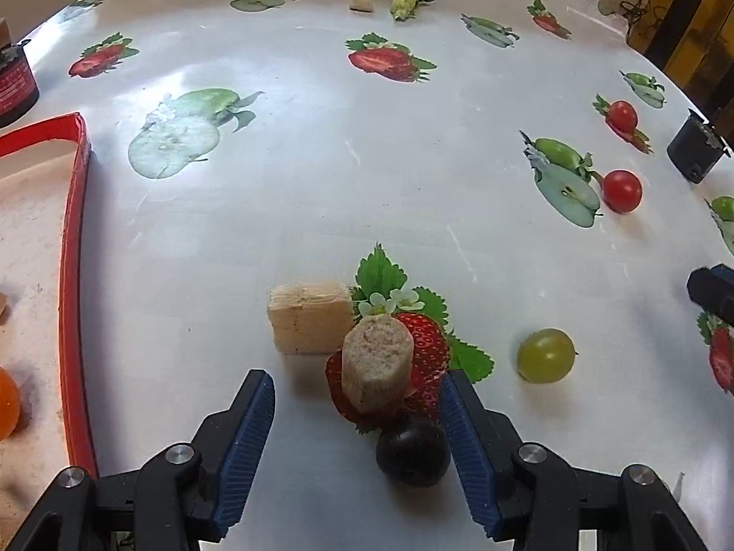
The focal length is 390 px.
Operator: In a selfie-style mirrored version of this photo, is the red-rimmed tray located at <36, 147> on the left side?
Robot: No
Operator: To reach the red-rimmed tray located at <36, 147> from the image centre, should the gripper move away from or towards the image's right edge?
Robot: Away from
